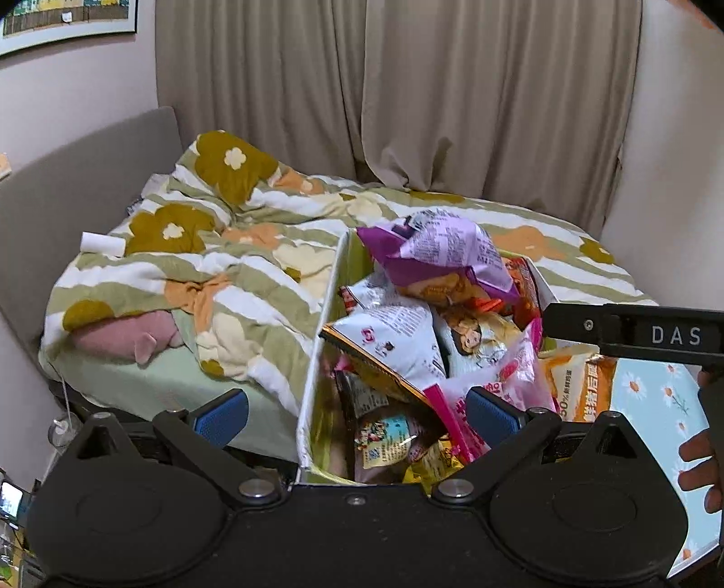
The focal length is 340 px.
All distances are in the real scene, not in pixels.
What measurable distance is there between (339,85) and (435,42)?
0.42 m

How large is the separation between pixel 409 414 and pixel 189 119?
1.57 metres

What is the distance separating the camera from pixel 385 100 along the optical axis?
1.10 metres

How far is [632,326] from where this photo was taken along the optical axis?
9.5cm

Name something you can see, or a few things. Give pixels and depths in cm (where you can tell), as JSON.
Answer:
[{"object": "white bag", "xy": [389, 344], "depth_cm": 23.7}, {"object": "purple bag", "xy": [444, 253], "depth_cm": 24.4}, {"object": "pink plush", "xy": [136, 335], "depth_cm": 60.7}, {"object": "white box", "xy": [327, 315]}]

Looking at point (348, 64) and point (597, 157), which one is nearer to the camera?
point (348, 64)

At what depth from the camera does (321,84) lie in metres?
1.12

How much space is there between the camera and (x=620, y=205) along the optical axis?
1145 millimetres

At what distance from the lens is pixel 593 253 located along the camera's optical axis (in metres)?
1.05

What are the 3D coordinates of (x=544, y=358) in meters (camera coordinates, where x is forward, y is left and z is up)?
(0.258, -0.162, -0.038)

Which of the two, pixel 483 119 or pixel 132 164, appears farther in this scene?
pixel 483 119

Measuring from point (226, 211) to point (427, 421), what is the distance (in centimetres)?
100.2

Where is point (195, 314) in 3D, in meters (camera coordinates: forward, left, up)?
(0.675, 0.351, 0.000)

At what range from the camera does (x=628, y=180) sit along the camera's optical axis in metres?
1.06

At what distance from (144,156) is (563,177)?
178.0 centimetres

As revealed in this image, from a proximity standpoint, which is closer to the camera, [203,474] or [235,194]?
[203,474]

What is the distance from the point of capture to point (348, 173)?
1.40 meters

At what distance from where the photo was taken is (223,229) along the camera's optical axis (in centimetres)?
98.2
